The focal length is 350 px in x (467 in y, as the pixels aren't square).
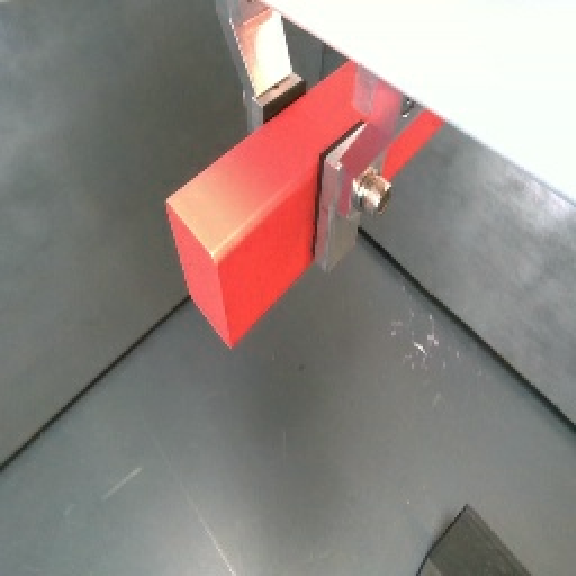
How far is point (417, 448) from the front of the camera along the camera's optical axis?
28.0 cm

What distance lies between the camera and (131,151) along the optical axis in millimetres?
291

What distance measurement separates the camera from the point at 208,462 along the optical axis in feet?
0.890

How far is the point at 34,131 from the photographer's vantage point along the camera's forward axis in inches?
10.04

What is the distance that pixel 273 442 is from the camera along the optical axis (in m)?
0.280

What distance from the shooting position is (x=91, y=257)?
0.281 m

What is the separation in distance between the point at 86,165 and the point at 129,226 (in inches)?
1.83

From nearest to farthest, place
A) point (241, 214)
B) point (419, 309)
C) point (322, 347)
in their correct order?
point (241, 214) < point (322, 347) < point (419, 309)

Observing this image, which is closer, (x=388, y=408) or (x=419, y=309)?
(x=388, y=408)

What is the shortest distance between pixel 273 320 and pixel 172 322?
3.66 inches

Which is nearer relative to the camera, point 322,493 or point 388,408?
point 322,493

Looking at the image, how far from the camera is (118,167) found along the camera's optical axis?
28.7 centimetres

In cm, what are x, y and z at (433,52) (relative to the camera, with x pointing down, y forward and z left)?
(-3.4, 6.6, -2.9)

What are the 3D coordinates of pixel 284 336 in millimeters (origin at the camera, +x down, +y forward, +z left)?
(31, 321, -3)

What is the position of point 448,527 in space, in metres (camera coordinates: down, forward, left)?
(0.131, 0.256, -0.123)

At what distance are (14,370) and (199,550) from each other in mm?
169

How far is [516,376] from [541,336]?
0.112ft

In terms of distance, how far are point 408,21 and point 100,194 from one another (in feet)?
0.898

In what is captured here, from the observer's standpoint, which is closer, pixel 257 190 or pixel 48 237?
pixel 257 190

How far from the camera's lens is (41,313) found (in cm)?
26.6

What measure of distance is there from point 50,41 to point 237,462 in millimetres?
274

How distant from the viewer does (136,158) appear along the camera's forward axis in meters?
0.294

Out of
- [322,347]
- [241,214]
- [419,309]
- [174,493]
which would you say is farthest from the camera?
[419,309]
